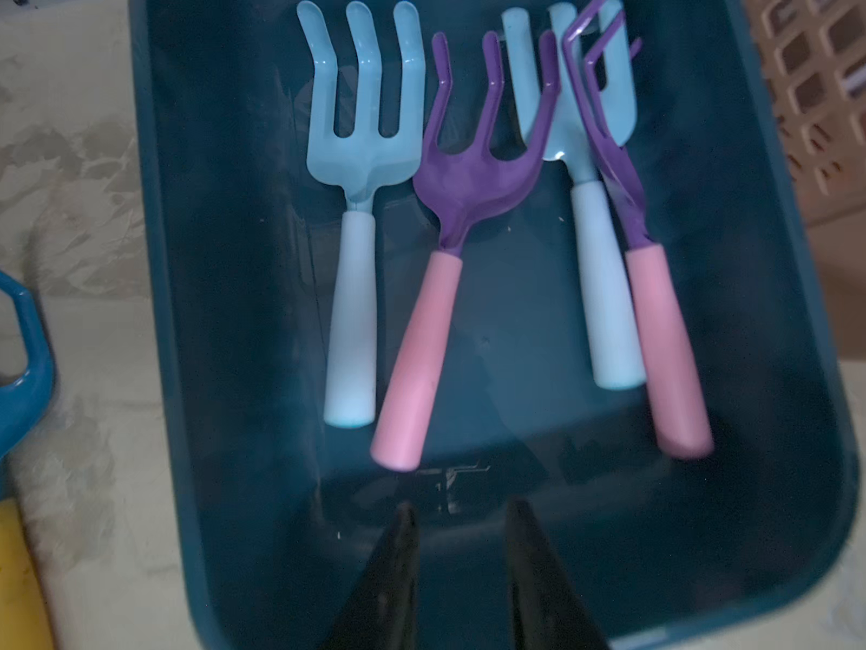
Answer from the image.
Judging by the wrist camera, the tool tip reaches alignment with the light blue fork at (363, 161) by moving up.
I need to move sideways to line up with the light blue fork at (363, 161), and the move is 53 mm to the left.
In the pointing direction, the distance still to close between the jaws and the light blue fork at (363, 161) is 137 mm.
